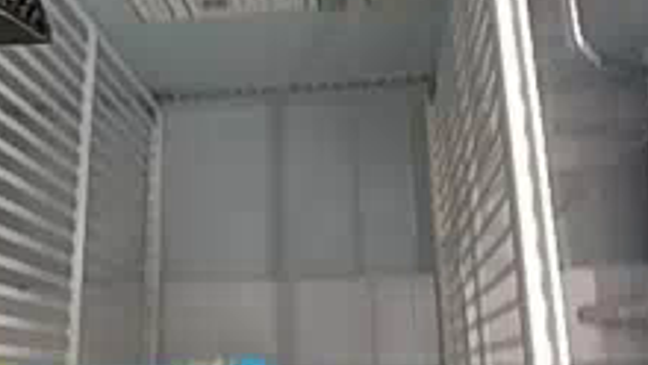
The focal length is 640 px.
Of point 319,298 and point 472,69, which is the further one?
point 319,298

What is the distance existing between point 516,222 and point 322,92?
1.347ft

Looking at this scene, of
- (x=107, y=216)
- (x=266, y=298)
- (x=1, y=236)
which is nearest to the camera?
(x=1, y=236)

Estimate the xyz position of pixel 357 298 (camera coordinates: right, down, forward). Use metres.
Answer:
(0.031, 0.110, 0.597)

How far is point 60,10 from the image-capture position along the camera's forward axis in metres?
0.46

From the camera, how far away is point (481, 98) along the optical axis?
0.37m

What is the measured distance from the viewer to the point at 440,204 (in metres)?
0.59

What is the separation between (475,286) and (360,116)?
0.28 metres

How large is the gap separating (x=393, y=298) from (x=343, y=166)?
144 mm

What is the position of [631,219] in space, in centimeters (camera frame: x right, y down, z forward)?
(28.2, 3.5, 60.4)

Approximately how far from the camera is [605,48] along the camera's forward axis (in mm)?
601

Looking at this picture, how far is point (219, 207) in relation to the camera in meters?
0.65

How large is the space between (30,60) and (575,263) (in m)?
0.49

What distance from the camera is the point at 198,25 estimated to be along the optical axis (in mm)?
530

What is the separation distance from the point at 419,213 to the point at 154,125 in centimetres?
28.1

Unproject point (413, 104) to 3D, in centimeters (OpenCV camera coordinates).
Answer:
(8.9, -7.7, 65.7)

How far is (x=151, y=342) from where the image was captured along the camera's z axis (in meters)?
0.59

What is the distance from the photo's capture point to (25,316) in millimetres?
377

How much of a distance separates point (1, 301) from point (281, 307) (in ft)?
0.95

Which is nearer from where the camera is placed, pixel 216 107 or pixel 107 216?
pixel 107 216

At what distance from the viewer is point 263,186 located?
65.0 cm

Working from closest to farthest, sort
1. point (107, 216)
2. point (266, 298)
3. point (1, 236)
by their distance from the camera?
point (1, 236), point (107, 216), point (266, 298)
